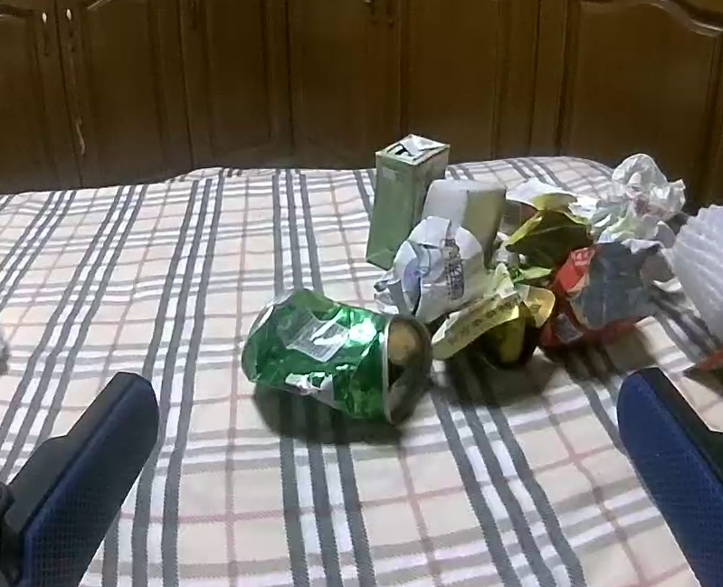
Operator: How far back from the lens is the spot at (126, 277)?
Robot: about 0.378 meters
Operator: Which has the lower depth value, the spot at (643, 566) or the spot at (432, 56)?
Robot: the spot at (643, 566)
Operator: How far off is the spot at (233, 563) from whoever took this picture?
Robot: about 0.205 meters
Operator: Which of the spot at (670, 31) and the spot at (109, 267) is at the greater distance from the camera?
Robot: the spot at (670, 31)
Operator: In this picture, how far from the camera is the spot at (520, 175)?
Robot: about 0.532 meters
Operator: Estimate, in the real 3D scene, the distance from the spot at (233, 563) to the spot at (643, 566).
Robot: about 0.158 meters
